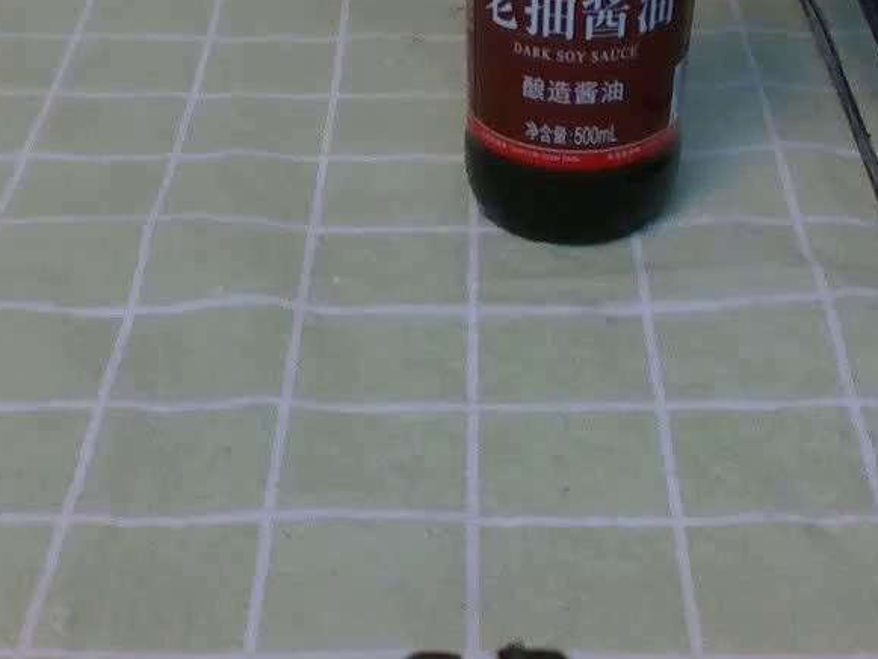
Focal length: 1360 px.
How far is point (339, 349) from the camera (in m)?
0.371
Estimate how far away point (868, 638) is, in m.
0.299
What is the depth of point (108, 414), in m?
0.354
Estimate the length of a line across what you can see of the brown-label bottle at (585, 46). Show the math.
Real span: about 5.9 cm
Edges: (468, 45), (686, 47)
Apparent span = sqrt((686 - 468)^2 + (47 - 45)^2) = 218 px
